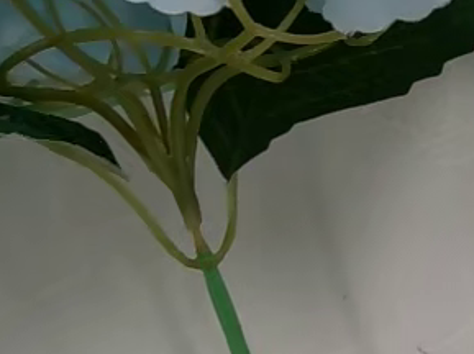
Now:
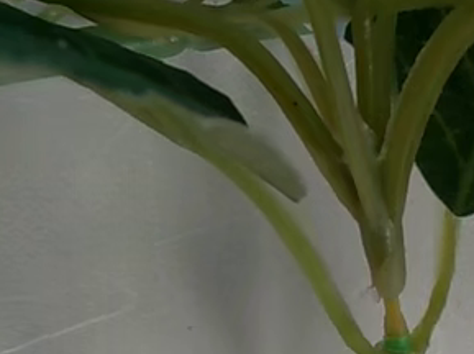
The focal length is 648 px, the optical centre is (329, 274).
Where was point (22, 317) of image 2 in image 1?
[21, 283]
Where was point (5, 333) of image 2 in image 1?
[12, 295]
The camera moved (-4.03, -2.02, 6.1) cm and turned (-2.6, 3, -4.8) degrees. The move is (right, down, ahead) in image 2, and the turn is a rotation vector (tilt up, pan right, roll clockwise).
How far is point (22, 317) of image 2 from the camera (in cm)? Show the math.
Match in image 1: (21, 283)
Lens distortion: small
With the camera's turn undone = (21, 283) rotated by (2.6, -3, 4.8) degrees = (-21, 225)
Parallax in y = 225 - 317 = -92 px
Pixels from centre = 225 - 274 = -49 px
Depth = (focal length * move down - pixels from centre * move ahead) / parallax = (648 * (-2.02) - (-49) * 6.1) / (-92) = (-1308.96 - (-298.9)) / (-92) = -1010.06 / (-92) = 11.0 cm
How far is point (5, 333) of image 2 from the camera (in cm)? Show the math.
Match in image 1: (12, 295)
Lens distortion: small
With the camera's turn undone = (12, 295) rotated by (2.6, -3, 4.8) degrees = (-31, 237)
Parallax in y = 237 - 333 = -96 px
Pixels from centre = 237 - 274 = -37 px
Depth = (focal length * move down - pixels from centre * move ahead) / parallax = (648 * (-2.02) - (-37) * 6.1) / (-96) = (-1308.96 - (-225.7)) / (-96) = -1083.26 / (-96) = 11.3 cm
